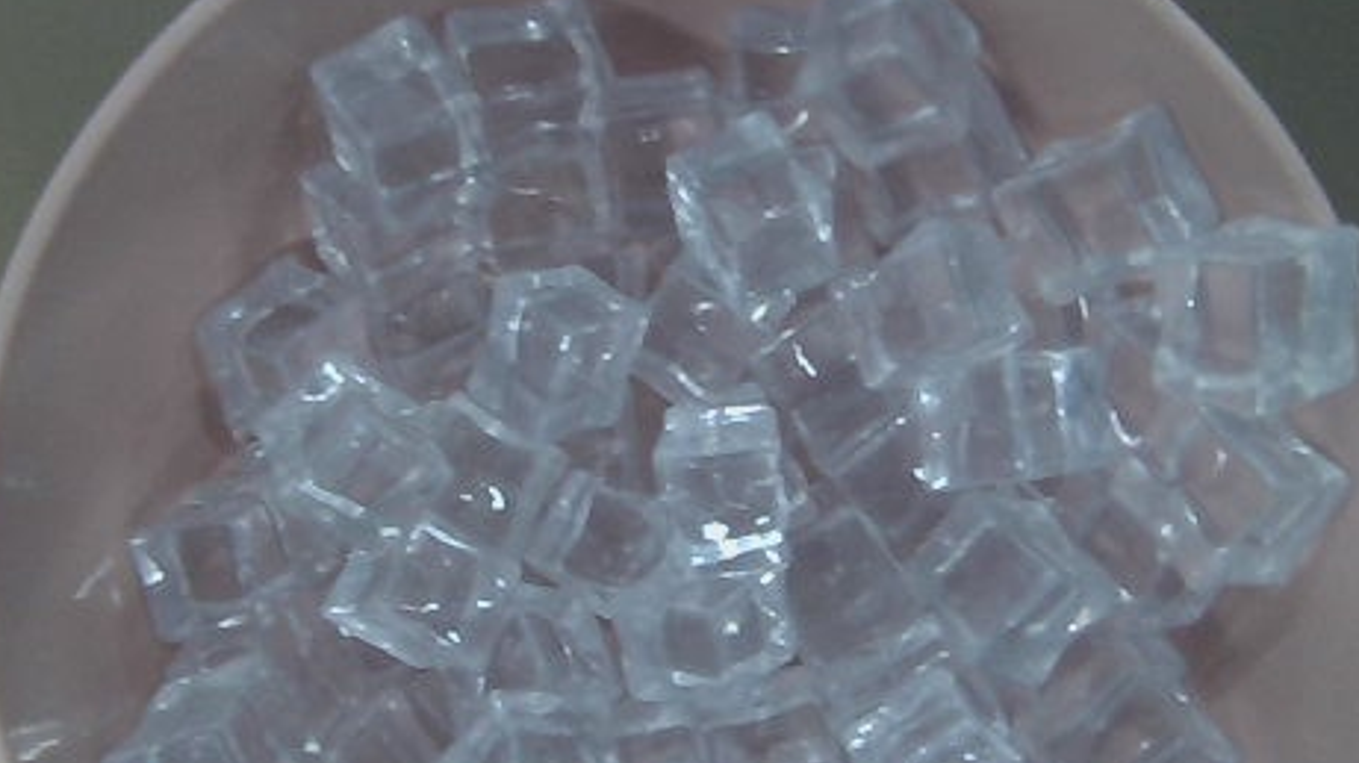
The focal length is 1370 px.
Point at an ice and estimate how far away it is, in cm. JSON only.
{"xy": [549, 372], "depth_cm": 23.7}
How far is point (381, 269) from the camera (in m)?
0.226
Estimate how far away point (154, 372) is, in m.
0.214
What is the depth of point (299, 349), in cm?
22.4
